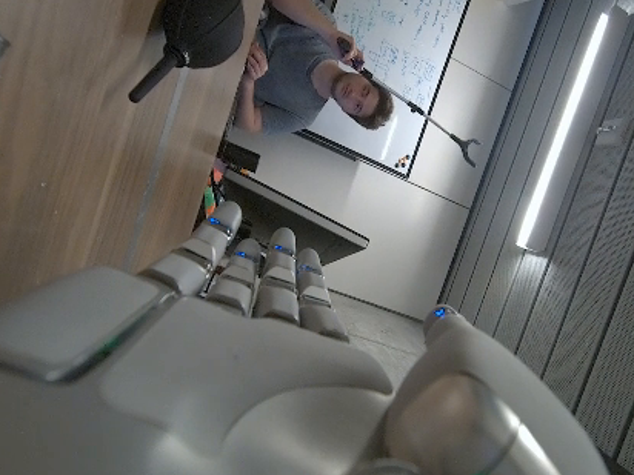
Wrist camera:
Compare the depth of point (236, 148) and point (485, 182). Which is farther? Tell me briefly.
Answer: The more distant is point (485, 182).
Compare the depth of point (408, 189) and point (337, 234). Which is farther? Tell me briefly.
Answer: The more distant is point (408, 189).
Compare the depth of point (36, 248) and point (314, 19). Which is farther? Tell me briefly.
Answer: The more distant is point (314, 19).
Roughly how far is point (314, 19) from point (359, 160) in the actual scene (meters)? Tell me briefly.
Answer: 1.01 meters
I'd like the distance from the camera to point (359, 160). Use meters. Tell me briefly.
Answer: Around 2.16 meters.
In three-dimensional space, how far apart are point (337, 234) and point (408, 189) (meters)? Tell me briefly.
Answer: I get 1.68 meters.
